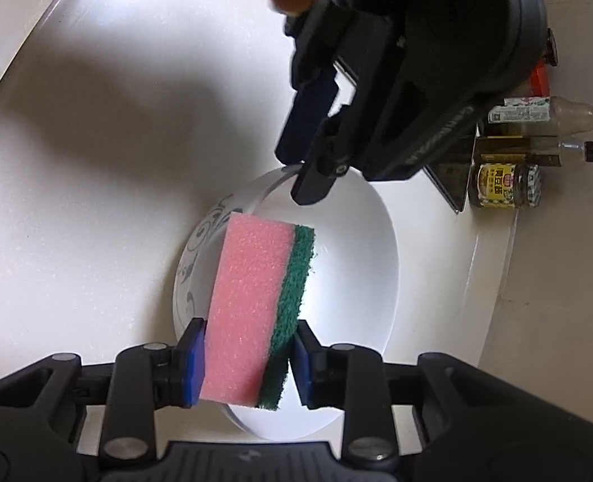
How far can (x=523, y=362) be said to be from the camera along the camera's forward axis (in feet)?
1.66

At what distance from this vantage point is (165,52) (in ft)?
0.76

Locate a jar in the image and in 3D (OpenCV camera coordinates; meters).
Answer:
(506,185), at (0.301, -0.078, 0.542)

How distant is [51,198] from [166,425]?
0.16 metres

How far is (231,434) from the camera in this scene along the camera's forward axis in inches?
11.63

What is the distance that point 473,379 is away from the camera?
0.08 m

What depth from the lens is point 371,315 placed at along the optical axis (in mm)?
252

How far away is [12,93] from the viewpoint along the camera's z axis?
171 mm

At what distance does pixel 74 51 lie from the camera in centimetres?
19.1

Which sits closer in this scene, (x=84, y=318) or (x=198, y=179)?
(x=84, y=318)

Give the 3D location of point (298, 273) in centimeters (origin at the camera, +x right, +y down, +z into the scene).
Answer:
(0.1, 1.0, 13.7)

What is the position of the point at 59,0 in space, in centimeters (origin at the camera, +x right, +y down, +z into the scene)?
(-12.9, -13.6, 17.9)

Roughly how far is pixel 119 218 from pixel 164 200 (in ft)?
0.10

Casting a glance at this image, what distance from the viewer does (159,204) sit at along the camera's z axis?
243mm

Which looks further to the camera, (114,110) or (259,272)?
(114,110)

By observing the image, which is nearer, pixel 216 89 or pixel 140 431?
pixel 140 431

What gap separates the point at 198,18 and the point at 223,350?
8.54 inches
